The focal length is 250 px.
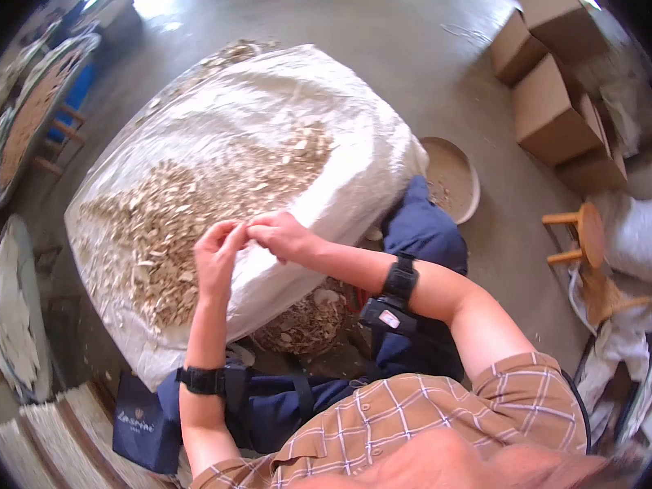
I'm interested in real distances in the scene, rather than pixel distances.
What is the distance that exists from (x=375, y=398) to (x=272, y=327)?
1.512 ft

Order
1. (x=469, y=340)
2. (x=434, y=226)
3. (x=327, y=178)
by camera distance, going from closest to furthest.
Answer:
(x=469, y=340) → (x=434, y=226) → (x=327, y=178)

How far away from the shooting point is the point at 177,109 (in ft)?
1.520

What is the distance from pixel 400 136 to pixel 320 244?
300 millimetres

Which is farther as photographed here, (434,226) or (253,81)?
(253,81)

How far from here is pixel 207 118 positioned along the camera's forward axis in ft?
1.501

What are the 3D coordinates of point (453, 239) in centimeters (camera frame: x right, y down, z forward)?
(17.7, -0.9, 31.6)

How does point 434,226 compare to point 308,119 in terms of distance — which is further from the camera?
point 308,119

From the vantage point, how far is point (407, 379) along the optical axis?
0.824ft

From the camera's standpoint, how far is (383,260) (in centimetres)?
30.3

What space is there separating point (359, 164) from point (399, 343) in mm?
327

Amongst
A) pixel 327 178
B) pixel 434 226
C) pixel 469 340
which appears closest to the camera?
pixel 469 340

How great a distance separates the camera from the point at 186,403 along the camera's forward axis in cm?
24.5

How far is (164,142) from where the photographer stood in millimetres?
460

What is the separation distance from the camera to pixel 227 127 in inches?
18.11

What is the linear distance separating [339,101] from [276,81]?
0.468ft

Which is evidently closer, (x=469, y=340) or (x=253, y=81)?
(x=469, y=340)

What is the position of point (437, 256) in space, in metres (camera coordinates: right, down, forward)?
(0.152, 0.015, 0.317)

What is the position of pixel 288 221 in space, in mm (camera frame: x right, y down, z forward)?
(-47, -29, 312)

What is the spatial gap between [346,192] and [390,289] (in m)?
0.204

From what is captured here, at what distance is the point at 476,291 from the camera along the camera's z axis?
10.48 inches

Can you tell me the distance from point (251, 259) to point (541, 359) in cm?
44.9

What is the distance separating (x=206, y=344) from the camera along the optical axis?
10.85 inches
